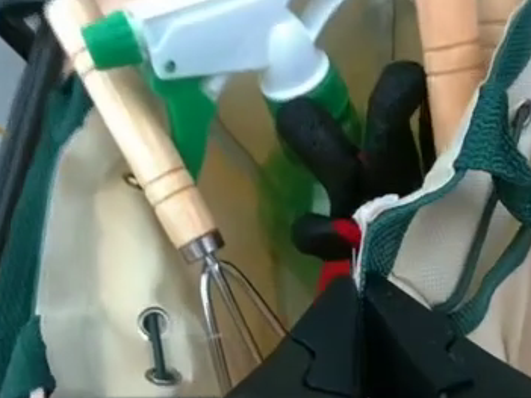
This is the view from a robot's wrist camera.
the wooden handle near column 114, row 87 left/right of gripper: Left.
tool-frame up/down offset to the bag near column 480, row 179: Up 2.3 centimeters.
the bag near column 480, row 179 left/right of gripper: Right.
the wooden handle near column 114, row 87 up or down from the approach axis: Up.
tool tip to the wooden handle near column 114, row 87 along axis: 4.0 centimeters.
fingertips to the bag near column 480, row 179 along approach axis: 1.1 centimeters.
